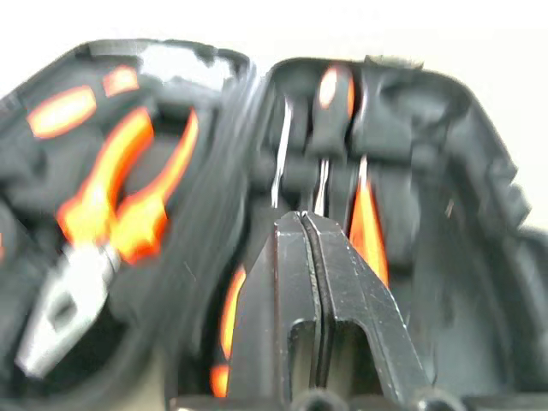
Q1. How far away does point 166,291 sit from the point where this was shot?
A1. Approximately 0.124 meters.

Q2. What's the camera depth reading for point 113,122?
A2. Approximately 0.193 meters.

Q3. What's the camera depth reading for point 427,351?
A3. Approximately 0.135 meters.

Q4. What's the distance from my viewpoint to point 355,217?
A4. Approximately 0.160 meters.

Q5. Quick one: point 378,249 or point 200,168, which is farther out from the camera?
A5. Point 200,168.

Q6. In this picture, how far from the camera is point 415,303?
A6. Approximately 0.148 meters.

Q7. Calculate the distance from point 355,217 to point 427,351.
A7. Approximately 0.064 meters.

